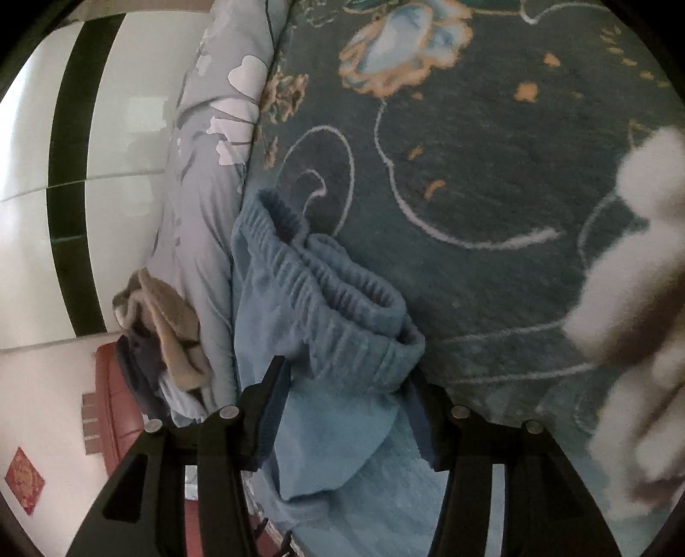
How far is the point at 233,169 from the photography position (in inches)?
8.75

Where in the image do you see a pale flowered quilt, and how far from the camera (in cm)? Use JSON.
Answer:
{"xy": [201, 206], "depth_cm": 25.7}

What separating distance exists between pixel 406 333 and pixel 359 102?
117 millimetres

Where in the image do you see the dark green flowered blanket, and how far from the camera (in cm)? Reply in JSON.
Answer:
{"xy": [492, 180], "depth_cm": 7.2}

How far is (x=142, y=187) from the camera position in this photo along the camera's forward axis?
1.044 m

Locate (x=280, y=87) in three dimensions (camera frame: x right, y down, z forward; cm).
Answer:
(-5.1, -17.2, 16.4)

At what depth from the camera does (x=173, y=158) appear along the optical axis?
26.57 inches

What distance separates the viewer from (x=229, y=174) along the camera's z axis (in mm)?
226

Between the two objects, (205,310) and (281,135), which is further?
(205,310)

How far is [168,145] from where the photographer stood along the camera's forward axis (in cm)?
101.4

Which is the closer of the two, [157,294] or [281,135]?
[281,135]

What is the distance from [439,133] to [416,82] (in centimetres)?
3.0

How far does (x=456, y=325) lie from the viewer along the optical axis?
93 millimetres

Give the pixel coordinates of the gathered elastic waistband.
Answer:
(342, 291)

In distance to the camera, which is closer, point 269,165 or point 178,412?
point 269,165

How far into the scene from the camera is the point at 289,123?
6.37 inches

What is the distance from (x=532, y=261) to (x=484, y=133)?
0.047m

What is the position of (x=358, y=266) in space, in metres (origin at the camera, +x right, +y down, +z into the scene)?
(0.008, -0.013, 0.120)

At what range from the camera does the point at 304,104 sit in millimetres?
145

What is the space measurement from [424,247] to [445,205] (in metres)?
0.019
